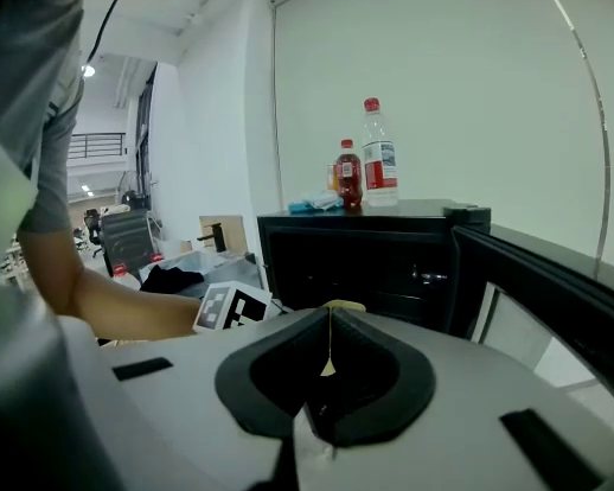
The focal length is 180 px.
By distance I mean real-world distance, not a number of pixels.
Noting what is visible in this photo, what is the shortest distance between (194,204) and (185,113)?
76.9 cm

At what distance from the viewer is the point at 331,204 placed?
0.32 meters

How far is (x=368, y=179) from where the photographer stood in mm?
299

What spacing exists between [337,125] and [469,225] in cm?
79.1

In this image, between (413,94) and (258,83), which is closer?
(413,94)

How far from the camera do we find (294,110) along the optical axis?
0.80 meters

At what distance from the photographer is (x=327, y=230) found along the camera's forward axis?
258 millimetres

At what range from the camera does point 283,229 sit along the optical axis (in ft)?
1.03

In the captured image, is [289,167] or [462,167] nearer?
[462,167]

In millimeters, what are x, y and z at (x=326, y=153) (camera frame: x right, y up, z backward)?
(84, 429, -773)

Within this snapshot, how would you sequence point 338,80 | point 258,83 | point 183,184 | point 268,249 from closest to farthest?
point 268,249
point 338,80
point 258,83
point 183,184

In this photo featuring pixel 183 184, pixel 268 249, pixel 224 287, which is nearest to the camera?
pixel 224 287

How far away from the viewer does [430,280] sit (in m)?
0.23

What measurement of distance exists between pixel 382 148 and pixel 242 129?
0.81 m

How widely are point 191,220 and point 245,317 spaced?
1450mm

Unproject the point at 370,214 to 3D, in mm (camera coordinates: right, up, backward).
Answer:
(83, 41, -225)

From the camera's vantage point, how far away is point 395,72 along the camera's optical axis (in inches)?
19.22

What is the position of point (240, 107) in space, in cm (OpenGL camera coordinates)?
(-37.0, 69.4, -75.9)

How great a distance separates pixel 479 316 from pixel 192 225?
5.403 feet

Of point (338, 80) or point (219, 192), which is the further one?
point (219, 192)

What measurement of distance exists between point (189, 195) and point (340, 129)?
48.71 inches

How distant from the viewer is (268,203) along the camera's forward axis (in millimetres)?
941

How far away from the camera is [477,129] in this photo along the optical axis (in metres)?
0.40
